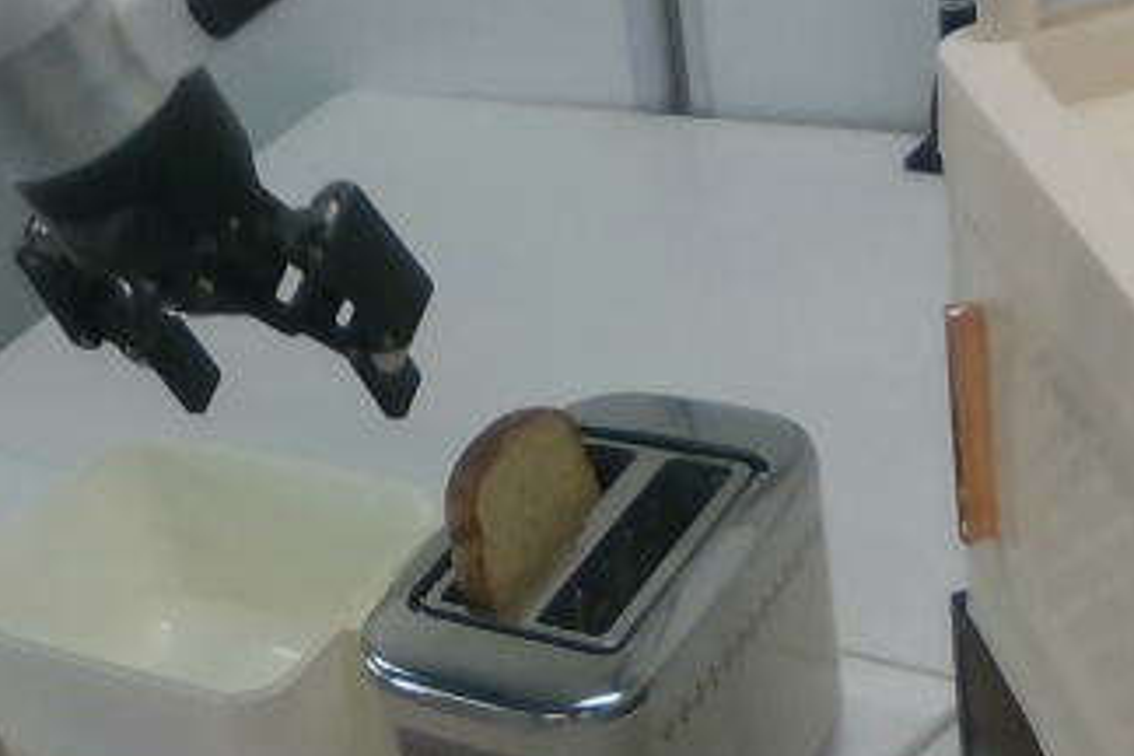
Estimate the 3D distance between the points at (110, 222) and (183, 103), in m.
0.045
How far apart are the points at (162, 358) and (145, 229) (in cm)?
12.1
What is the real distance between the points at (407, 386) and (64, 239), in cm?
13.9
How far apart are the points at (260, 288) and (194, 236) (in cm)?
4.3
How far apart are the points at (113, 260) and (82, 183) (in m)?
0.036
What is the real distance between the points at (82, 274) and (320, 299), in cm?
10.2
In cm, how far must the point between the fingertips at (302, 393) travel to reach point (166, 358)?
5.4
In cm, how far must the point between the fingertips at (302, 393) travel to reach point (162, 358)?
5.5
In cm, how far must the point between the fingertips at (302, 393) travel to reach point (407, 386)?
5.8
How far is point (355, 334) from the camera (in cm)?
74.4
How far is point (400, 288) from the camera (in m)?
0.740
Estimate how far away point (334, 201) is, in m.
0.709
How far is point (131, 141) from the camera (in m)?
0.682
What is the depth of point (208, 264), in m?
0.735
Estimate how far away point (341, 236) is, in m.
0.705
